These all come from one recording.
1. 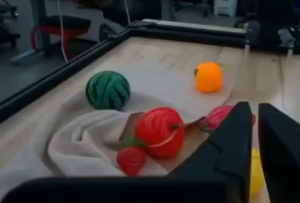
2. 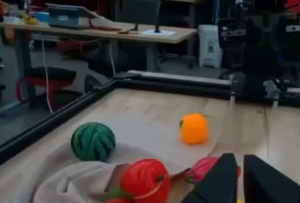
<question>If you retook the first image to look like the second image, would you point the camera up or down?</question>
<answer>Up.</answer>
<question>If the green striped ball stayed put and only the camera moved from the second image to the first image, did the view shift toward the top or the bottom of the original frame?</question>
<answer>The bottom.</answer>
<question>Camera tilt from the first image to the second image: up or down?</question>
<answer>Up.</answer>
